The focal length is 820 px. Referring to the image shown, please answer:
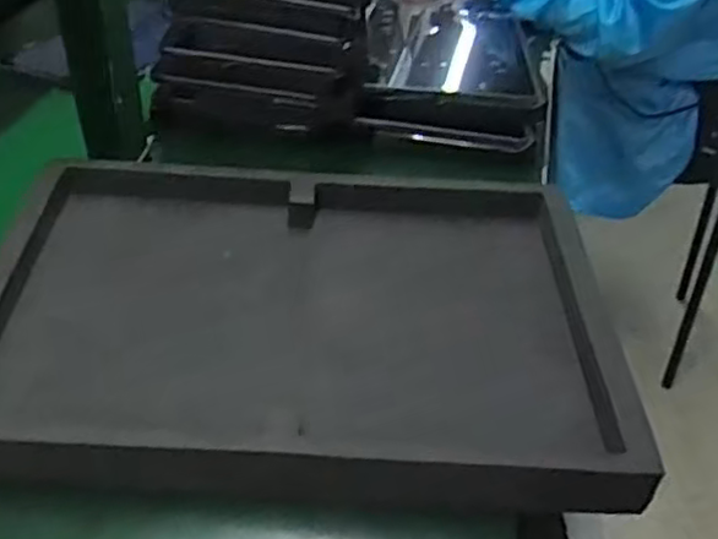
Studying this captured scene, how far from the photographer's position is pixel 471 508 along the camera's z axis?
18.52 inches

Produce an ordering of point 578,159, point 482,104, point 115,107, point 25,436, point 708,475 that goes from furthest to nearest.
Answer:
point 708,475 → point 578,159 → point 482,104 → point 115,107 → point 25,436

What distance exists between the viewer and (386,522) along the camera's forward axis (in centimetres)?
46.4

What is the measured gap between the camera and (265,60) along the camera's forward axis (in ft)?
2.41

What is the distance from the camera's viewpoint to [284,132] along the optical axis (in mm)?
763

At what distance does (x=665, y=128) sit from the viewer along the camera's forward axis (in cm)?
116.3

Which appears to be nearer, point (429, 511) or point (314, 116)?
point (429, 511)

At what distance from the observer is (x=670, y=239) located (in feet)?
4.77

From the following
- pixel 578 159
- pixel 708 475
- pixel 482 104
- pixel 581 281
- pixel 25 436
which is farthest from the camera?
pixel 708 475

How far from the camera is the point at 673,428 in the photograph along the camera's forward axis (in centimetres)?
148.9

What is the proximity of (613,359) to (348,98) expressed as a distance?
353 mm

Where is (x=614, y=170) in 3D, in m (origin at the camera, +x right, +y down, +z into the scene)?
(0.373, -0.144, 1.222)

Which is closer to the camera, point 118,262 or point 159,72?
point 118,262

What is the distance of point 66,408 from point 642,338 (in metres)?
1.21

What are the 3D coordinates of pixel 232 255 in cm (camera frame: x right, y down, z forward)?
(-9.6, -1.1, 61.4)

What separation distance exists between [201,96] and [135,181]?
0.526 ft

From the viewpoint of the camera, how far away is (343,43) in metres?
0.71

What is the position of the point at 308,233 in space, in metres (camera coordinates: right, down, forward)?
(-0.041, -0.029, 0.652)

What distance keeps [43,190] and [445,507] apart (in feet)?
1.25

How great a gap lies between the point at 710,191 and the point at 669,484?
1.626 feet

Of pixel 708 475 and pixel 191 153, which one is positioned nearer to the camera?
pixel 191 153

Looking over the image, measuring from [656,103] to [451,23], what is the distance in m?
0.35

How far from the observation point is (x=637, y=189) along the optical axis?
123.1 centimetres
